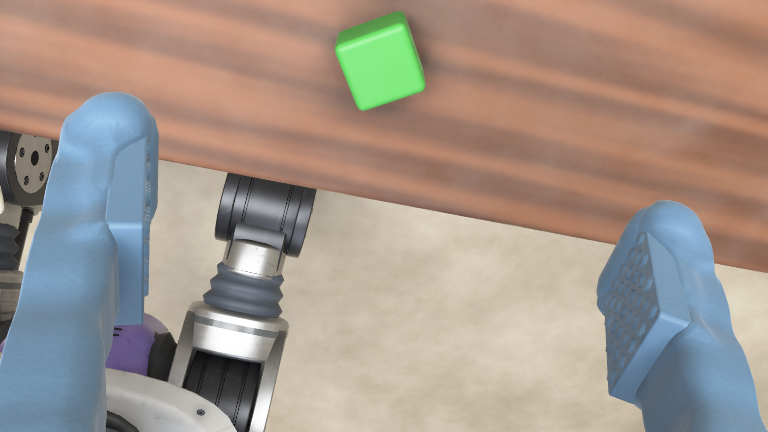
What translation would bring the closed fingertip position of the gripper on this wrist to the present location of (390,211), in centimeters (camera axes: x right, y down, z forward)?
(1.0, -0.6, 105.3)

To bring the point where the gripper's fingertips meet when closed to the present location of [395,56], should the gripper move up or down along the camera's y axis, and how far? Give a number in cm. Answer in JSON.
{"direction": "up", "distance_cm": 6.0}

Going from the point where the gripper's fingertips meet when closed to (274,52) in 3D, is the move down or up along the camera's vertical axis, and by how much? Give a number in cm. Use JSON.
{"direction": "up", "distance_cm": 6.7}

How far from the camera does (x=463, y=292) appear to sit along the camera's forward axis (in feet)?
4.275

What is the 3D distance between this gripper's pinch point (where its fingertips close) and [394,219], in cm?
106.4

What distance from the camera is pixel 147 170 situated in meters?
0.109

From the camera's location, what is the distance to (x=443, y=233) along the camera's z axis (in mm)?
1218

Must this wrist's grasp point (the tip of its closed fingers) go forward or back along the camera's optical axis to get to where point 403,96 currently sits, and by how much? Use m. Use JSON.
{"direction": "forward", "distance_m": 0.114}

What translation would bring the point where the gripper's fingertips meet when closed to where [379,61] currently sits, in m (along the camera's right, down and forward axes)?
(-0.004, -0.058, 0.106)

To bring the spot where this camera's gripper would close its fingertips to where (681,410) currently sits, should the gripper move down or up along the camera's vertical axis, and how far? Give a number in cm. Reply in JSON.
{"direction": "down", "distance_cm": 3.3}

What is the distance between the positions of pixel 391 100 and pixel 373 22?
3.2 cm

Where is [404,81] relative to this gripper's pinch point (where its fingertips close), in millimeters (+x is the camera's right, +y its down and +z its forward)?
(6, -51, 110)

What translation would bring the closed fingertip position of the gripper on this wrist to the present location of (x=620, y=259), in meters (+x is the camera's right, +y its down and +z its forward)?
(0.049, 0.013, -0.002)

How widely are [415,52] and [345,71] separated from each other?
1.14 inches

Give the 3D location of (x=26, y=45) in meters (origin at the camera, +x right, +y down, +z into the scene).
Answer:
(-0.152, -0.073, 0.260)

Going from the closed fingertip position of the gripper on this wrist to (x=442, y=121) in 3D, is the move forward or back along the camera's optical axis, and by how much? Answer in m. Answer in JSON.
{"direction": "forward", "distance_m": 0.144}

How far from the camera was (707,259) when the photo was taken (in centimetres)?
12.3

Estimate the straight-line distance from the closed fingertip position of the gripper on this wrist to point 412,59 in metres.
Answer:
0.121

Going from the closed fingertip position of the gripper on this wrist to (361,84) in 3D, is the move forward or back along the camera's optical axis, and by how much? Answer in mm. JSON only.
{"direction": "forward", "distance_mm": 111}

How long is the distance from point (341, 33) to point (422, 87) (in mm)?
40
